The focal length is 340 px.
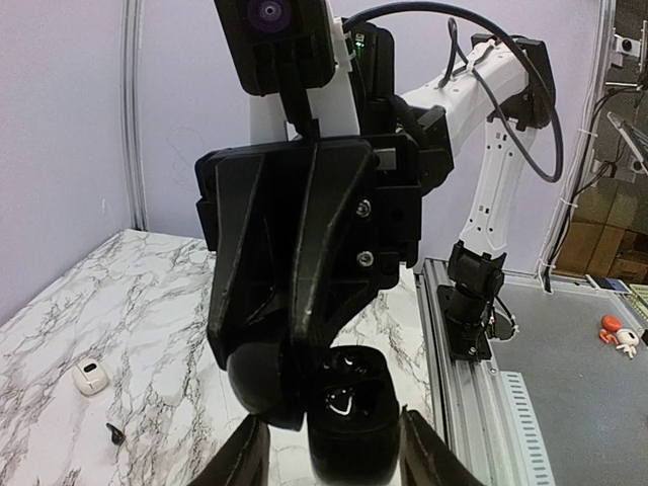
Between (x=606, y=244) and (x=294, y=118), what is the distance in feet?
10.235

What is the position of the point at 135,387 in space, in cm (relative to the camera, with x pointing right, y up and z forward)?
(-25.1, -17.6, 36.6)

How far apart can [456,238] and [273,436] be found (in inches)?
22.43

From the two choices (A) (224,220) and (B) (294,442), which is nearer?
(A) (224,220)

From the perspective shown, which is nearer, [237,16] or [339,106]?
[237,16]

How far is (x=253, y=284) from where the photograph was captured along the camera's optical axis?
100 millimetres

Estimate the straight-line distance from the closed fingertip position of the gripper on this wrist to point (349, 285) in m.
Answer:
0.057

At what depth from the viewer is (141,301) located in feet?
1.717

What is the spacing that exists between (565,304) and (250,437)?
76.6 centimetres

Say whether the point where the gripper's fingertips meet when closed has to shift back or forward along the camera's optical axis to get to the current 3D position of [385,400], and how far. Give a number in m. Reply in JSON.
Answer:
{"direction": "back", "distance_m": 0.017}

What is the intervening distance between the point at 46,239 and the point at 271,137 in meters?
0.643

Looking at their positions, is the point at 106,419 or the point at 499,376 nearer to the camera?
the point at 106,419

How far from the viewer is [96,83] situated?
0.562 m

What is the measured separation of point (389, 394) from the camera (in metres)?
0.078

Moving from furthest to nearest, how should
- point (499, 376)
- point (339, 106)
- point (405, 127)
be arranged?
point (499, 376) > point (405, 127) > point (339, 106)

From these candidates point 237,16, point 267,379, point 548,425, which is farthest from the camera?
point 548,425

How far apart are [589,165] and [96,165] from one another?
1.077m

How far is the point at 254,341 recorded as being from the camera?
0.079 m

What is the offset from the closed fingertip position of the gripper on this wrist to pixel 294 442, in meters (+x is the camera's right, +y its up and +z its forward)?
(-0.041, -0.159, 0.241)

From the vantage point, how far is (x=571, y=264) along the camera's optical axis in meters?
2.338

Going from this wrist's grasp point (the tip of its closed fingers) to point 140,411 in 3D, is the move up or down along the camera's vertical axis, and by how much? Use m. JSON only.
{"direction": "down", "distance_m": 0.142}

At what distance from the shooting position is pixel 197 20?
22.99 inches

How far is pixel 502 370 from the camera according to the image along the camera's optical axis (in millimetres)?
453

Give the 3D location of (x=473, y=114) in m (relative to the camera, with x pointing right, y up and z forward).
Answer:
(0.132, 0.125, 0.281)

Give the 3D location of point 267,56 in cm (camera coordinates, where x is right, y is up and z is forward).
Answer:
(-2.2, 6.8, 10.5)

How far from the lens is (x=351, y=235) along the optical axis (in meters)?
0.131

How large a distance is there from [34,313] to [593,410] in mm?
931
